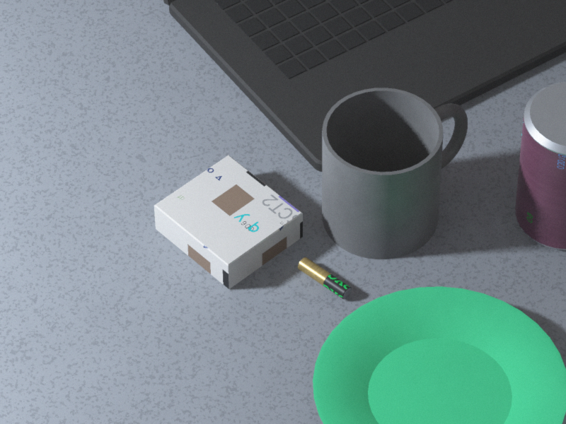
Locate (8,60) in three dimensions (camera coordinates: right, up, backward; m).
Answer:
(-0.218, 0.121, -1.992)

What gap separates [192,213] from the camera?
184.3cm

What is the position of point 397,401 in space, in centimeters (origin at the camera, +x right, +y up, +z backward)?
(8.0, -13.3, -175.5)

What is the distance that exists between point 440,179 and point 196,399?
0.25 meters

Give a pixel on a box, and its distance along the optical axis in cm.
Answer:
(228, 221), 183.8 cm

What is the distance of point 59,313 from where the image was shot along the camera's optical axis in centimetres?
181.7

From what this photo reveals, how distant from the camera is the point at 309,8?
79.17 inches

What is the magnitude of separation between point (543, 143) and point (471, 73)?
0.641 ft

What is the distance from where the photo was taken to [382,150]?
1884 mm

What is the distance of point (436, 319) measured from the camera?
179.7 centimetres

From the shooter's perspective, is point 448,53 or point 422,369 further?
point 448,53

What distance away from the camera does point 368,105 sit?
1.85 m

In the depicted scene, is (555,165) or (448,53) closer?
(555,165)

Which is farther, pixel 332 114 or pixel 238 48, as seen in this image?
pixel 238 48

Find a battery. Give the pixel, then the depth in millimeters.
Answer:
(325, 278), 1824 millimeters

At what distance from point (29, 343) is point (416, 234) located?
29.4cm

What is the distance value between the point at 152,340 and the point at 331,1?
1.196ft

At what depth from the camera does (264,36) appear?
6.525 feet

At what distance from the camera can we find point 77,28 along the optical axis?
201.5cm
